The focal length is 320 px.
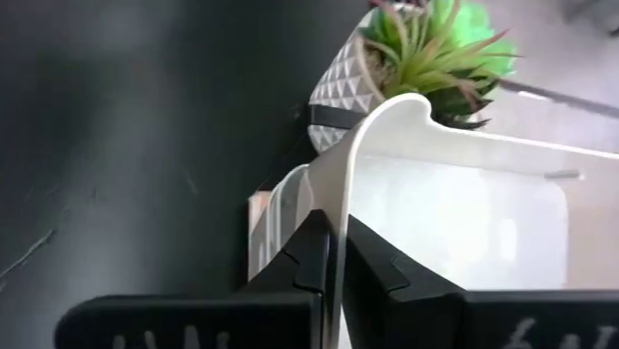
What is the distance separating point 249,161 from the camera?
0.334 meters

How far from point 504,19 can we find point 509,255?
1.956 meters

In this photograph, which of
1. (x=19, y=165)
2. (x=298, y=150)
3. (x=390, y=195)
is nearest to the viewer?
(x=390, y=195)

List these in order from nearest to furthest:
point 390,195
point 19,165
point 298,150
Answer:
point 390,195 < point 19,165 < point 298,150

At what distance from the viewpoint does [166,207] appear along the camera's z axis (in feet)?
0.955

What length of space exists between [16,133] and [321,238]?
0.312 metres

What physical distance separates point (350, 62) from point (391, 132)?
5.55 inches

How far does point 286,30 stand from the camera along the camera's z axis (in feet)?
1.340

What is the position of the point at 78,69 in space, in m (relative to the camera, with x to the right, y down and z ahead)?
(-0.217, -0.098, 0.302)

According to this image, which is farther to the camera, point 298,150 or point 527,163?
point 298,150

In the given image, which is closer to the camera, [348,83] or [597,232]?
[597,232]

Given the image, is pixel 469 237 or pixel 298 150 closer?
pixel 469 237

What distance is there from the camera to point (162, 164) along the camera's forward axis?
30.2cm

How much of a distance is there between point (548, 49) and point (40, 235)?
2242 mm

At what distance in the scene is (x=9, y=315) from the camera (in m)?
0.230

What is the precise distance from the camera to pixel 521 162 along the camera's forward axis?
17.0 cm

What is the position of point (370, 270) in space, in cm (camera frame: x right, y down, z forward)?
(1.3, 2.0, 6.7)

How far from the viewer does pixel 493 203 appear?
172 millimetres

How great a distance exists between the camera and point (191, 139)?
32.0cm

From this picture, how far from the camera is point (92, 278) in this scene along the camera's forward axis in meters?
0.254

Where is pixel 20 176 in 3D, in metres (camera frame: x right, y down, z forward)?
(-0.234, 0.002, 0.259)

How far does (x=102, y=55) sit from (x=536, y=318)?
38.3 centimetres

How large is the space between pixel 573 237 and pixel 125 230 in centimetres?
31.9
